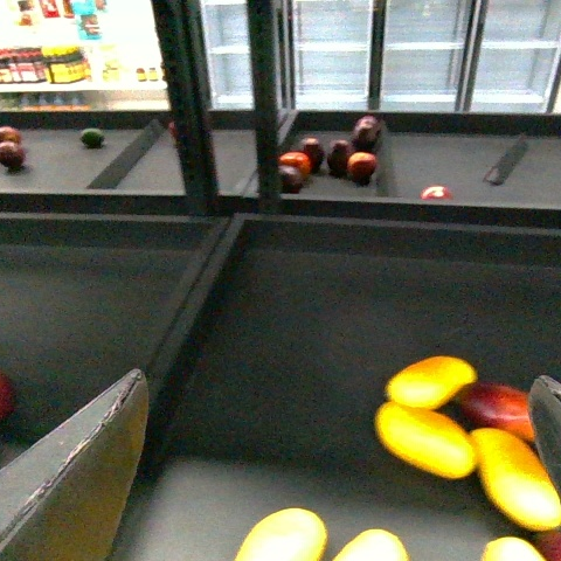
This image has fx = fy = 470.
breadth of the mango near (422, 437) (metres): 0.067
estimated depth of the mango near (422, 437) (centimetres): 53.5
